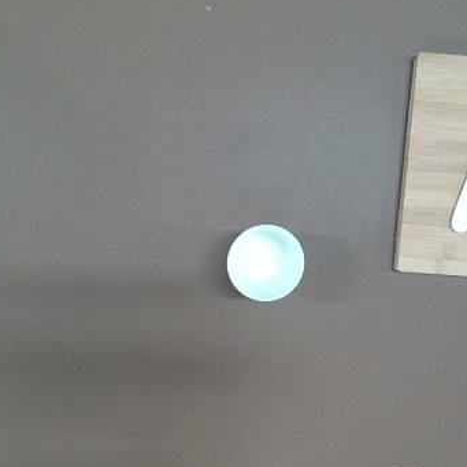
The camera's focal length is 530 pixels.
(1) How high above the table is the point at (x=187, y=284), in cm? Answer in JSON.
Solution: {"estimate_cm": 0.0}
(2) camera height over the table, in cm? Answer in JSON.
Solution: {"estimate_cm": 60.7}
